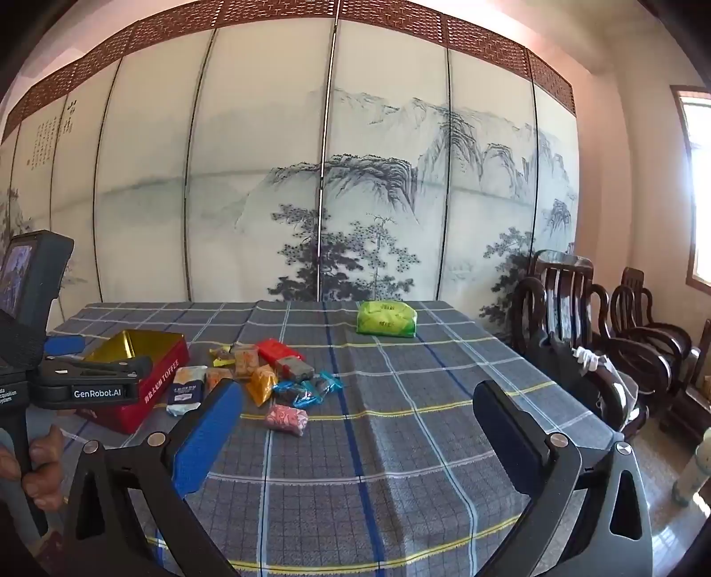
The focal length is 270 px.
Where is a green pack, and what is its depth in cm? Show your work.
Pixel: (378, 317)
Opposite edges: (357, 315), (416, 320)
Size in the image = sqrt((416 - 357)^2 + (320 - 315)^2) = 59 px
Physical size: about 13.6 cm
Distance = focal length * physical size / size in the image = 270 * 13.6 / 59 = 62.2 cm
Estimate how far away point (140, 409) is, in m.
0.275
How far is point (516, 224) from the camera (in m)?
1.066
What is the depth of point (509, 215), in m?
1.050
